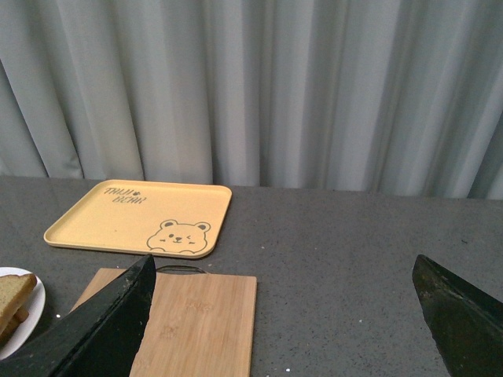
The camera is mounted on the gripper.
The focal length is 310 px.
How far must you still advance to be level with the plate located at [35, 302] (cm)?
Roughly 20 cm.
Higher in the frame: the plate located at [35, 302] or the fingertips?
The fingertips are higher in the frame.
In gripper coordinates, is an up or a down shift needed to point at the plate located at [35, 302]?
It's down in the gripper's frame.
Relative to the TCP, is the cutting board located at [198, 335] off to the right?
No
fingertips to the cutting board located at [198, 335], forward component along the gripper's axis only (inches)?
6 in more.
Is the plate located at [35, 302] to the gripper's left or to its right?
Looks like left.
